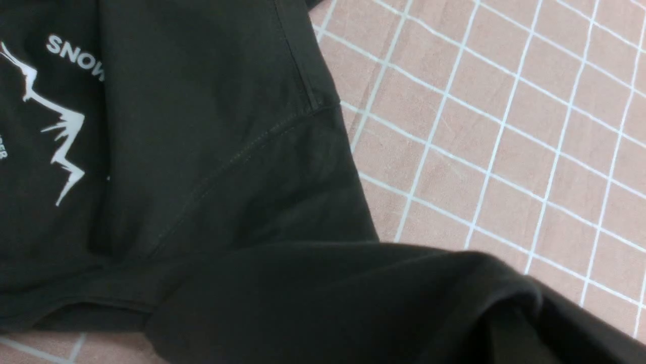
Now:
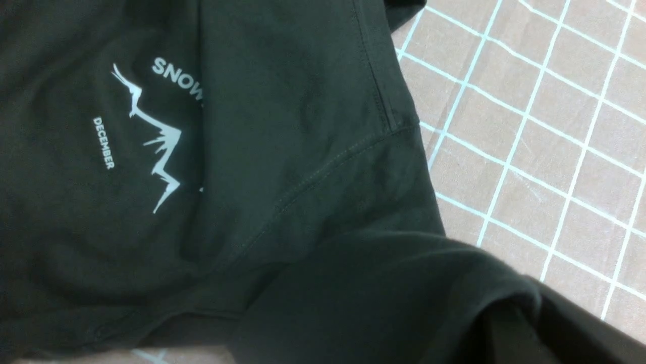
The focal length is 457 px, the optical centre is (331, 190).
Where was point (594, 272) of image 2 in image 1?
[512, 244]
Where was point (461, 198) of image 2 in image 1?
[384, 178]
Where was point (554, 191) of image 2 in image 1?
[474, 168]
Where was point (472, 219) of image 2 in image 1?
[395, 198]
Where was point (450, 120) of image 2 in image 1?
[372, 100]
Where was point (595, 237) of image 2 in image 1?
[513, 211]
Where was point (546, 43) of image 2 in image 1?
[465, 21]
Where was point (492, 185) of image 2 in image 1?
[414, 164]
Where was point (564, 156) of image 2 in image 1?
[483, 134]
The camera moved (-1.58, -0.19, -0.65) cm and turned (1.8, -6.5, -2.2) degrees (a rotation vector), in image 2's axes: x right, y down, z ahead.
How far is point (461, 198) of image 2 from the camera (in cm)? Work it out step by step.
Match in image 1: (384, 178)
Lens distortion: small
Corrected for the turn = (384, 178) rotated by (-1.8, 6.5, 2.2) degrees = (438, 195)
Parallax in x = 438 − 461 = -23 px
Pixels from centre = 438 − 331 = 107 px
Depth = (focal length × move right − pixels from centre × move ahead) ÷ parallax = (457 × (-1.58) − 107 × (-0.65)) ÷ (-23) = (-722.06 − (-69.55)) ÷ (-23) = -652.51 ÷ (-23) = 28.4 cm
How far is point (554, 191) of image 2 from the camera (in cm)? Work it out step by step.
Match in image 1: (474, 168)
Lens distortion: small
Corrected for the turn = (474, 168) rotated by (-1.8, 6.5, 2.2) degrees = (534, 189)
Parallax in x = 534 − 554 = -20 px
Pixels from centre = 534 − 331 = 203 px
Depth = (focal length × move right − pixels from centre × move ahead) ÷ parallax = (457 × (-1.58) − 203 × (-0.65)) ÷ (-20) = (-722.06 − (-131.95)) ÷ (-20) = -590.11 ÷ (-20) = 29.5 cm
